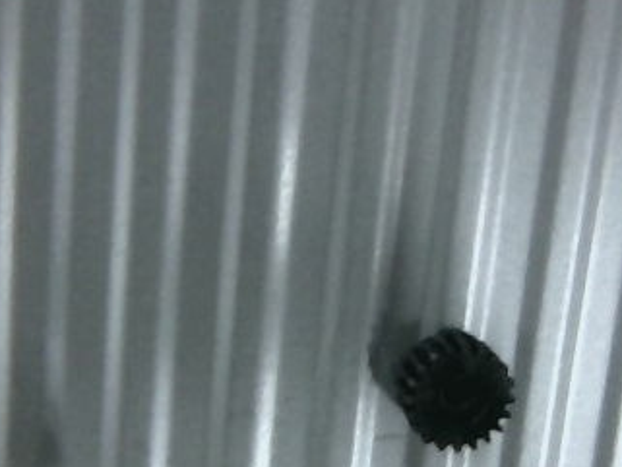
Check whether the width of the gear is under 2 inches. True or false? True
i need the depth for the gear 6.7 inches
